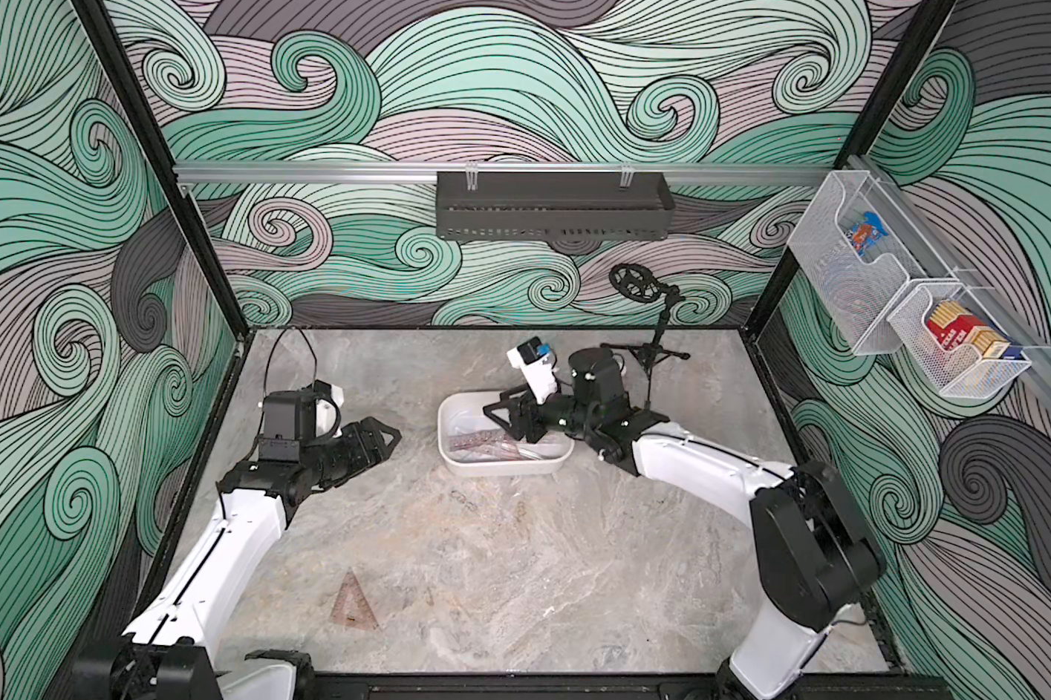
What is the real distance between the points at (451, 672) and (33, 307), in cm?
75.2
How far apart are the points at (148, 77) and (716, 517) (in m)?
1.19
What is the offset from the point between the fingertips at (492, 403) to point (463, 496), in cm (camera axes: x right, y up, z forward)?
-4.8, -17.2, 9.6
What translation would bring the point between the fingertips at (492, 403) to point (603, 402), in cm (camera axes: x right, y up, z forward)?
13.8, 1.1, -16.8
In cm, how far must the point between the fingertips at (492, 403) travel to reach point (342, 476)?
26.3
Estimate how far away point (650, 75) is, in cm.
87.2
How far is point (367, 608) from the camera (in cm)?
84.4
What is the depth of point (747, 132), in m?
0.94
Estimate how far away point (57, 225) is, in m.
0.74
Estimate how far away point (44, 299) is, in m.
0.71
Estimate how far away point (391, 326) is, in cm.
125.9
